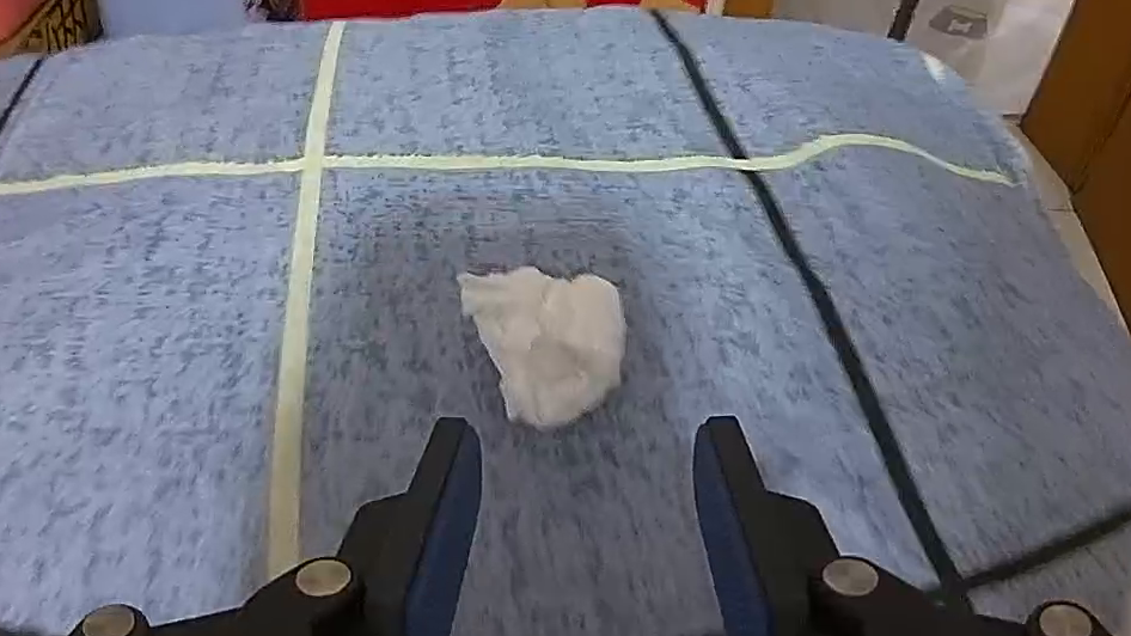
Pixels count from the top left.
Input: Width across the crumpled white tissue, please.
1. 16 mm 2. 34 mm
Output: 2
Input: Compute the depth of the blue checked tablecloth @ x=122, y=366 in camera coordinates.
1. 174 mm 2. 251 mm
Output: 1
